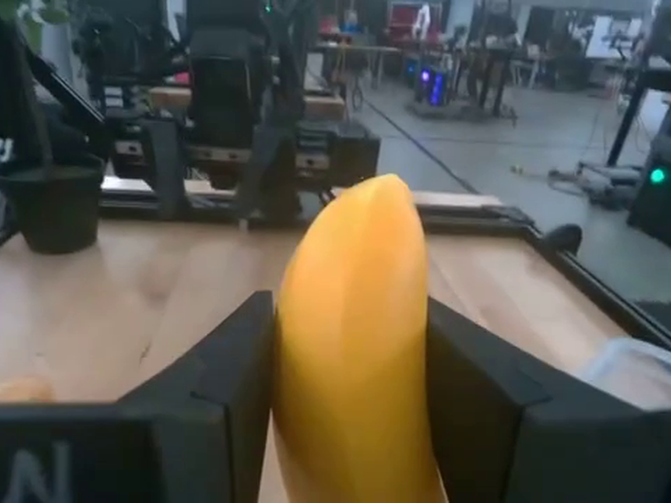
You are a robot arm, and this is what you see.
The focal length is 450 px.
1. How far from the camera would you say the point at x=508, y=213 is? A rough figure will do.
approximately 76cm
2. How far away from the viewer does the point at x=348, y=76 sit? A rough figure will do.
approximately 490cm
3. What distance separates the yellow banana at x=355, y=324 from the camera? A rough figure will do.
approximately 8cm
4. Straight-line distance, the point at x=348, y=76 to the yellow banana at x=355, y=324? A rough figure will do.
approximately 518cm
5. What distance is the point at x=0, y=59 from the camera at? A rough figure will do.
approximately 50cm
